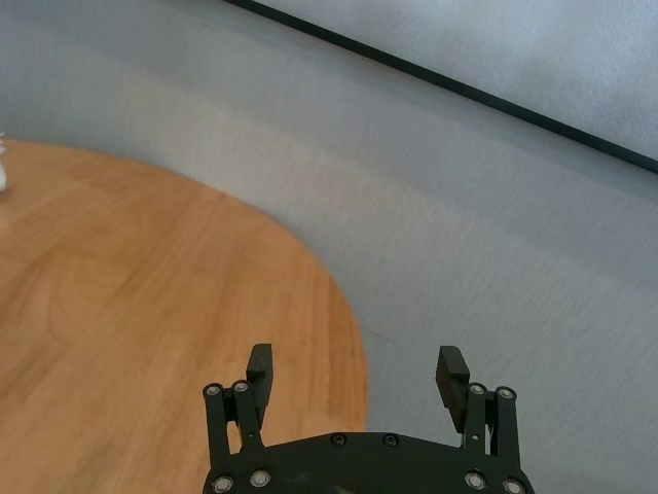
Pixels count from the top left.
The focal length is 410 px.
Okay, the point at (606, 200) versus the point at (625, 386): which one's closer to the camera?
the point at (606, 200)
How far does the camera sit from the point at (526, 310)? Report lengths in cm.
54.3cm
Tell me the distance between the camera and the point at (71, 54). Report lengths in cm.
57.0cm
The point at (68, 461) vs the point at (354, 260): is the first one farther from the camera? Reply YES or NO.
NO
